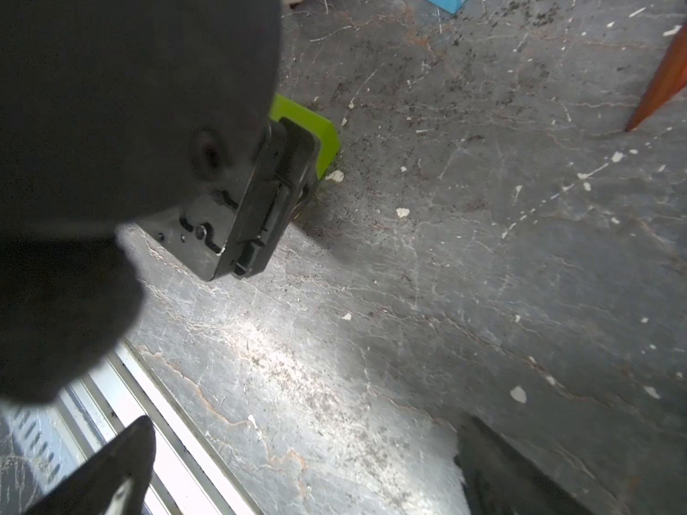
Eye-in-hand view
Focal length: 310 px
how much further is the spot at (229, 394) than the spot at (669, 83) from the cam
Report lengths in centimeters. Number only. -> 4.4
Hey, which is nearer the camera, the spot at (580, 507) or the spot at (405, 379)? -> spot at (580, 507)
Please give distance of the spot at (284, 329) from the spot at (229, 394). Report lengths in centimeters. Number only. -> 5.8
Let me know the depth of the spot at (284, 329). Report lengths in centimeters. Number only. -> 20.5
